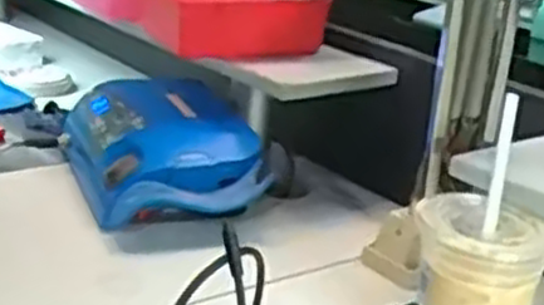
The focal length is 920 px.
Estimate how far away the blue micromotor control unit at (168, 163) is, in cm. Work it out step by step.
Edge pixels: (64, 153), (266, 153)
Physical size ≈ 20.3 cm
Size in the image = 266 - 64 = 202 px
Distance = focal length × physical size / size in the image = 920 × 20.3 / 202 = 92.5 cm
